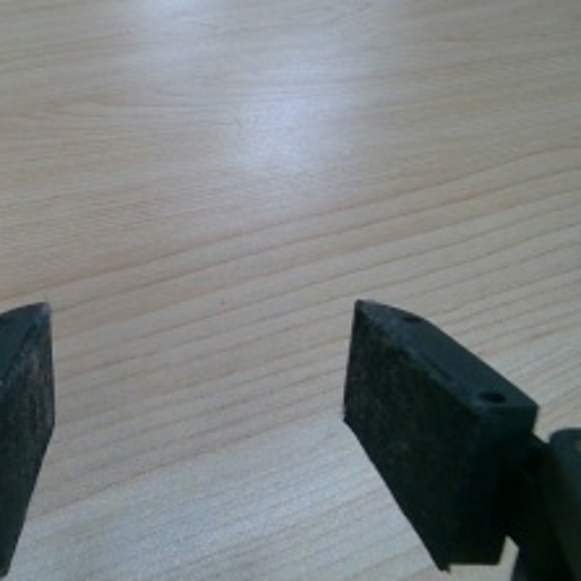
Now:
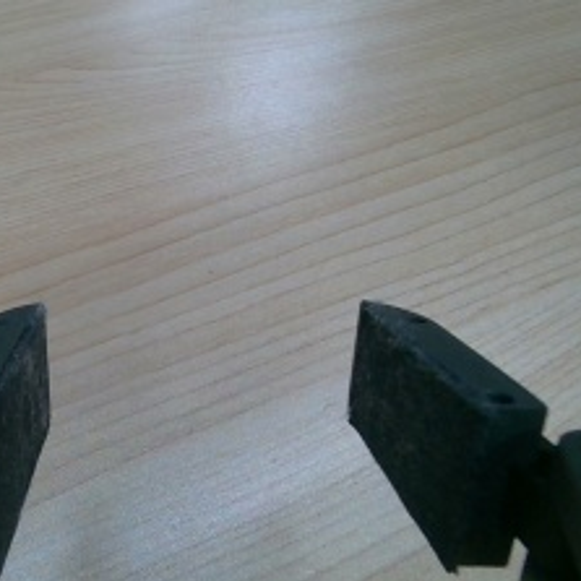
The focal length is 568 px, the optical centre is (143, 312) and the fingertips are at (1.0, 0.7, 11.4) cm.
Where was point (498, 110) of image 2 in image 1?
[498, 170]
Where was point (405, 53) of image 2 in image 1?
[413, 110]
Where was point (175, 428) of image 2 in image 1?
[183, 448]
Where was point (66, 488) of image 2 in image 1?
[76, 498]
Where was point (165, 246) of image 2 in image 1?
[181, 276]
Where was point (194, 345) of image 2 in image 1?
[204, 371]
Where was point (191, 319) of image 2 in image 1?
[203, 346]
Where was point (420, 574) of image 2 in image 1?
out of view
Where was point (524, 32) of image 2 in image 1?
[525, 99]
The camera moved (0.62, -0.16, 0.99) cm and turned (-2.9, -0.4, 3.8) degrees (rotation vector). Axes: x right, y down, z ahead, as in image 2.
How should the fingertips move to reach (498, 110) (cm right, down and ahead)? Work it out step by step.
In image 1: (498, 170)
Lens distortion: small
With the camera's turn undone = (498, 170) rotated by (2.9, 0.4, -3.8) degrees = (498, 114)
Shift in y = 114 - 110 = 4 px, too small to triangulate
Depth by eye ≈ 22.6 cm
Right of the camera ≈ 14.3 cm
Down from the camera ≈ -8.1 cm
Offset = (right, down, depth) - fingertips = (14.3, -8.1, 22.6) - (1.0, 0.7, 11.4) = (13.3, -8.8, 11.2) cm
Between the fingers? no
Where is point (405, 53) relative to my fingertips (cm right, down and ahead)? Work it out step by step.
In image 1: (413, 110)
Lens distortion: small
With the camera's turn undone = (413, 110) rotated by (2.9, 0.4, -3.8) degrees = (408, 58)
Shift in y = 58 - 53 = 5 px, too small to triangulate
Depth by eye ≈ 25.0 cm
Right of the camera ≈ 11.6 cm
Down from the camera ≈ -11.6 cm
Offset = (right, down, depth) - fingertips = (11.6, -11.6, 25.0) - (1.0, 0.7, 11.4) = (10.6, -12.3, 13.6) cm
Between the fingers? no
